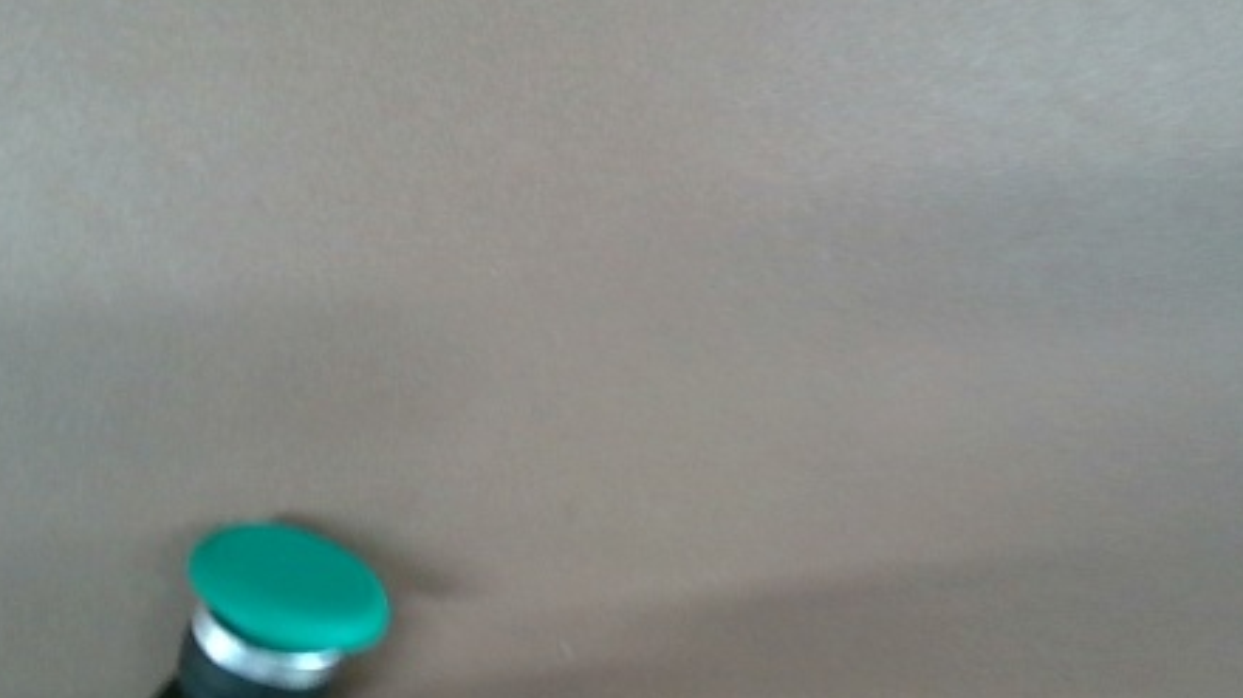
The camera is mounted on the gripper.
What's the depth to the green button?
20.9 cm
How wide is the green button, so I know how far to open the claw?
3.5 cm
